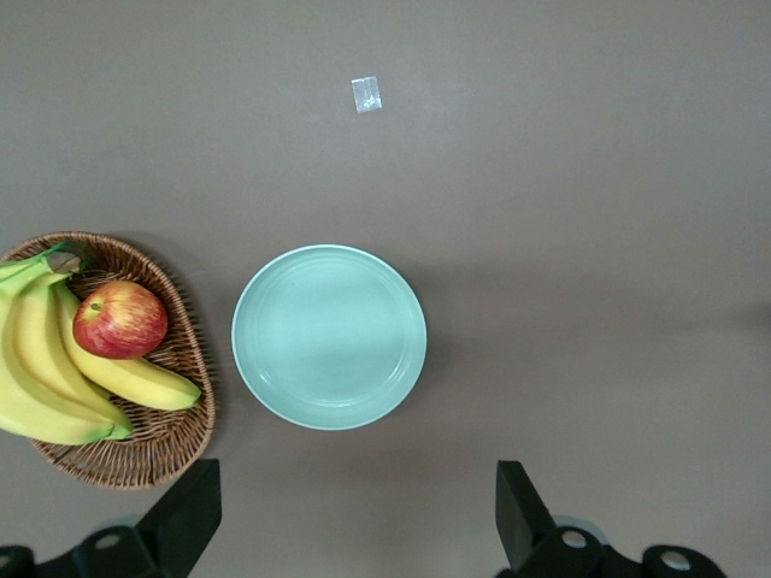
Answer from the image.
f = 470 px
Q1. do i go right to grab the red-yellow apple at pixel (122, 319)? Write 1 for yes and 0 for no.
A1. 0

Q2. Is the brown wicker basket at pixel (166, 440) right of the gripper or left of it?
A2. My answer: left.

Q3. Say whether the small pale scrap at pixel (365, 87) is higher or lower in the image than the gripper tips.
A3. In the image, the small pale scrap at pixel (365, 87) appears higher than the gripper tips.

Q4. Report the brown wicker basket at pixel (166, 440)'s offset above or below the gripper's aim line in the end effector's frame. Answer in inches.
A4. The gripper should go 5.1 inches down.

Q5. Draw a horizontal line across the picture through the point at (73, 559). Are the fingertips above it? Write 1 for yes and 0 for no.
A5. 1.

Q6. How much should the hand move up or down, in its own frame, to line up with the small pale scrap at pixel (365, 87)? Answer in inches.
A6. You'd move 9.2 inches up.

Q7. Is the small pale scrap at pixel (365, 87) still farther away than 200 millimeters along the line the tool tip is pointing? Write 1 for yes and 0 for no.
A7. 1

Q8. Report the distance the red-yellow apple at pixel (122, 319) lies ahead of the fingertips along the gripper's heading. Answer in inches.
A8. That'd be 10.0 inches.

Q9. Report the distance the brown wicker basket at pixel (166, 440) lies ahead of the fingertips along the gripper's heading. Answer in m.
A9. 0.338 meters in the pointing direction.

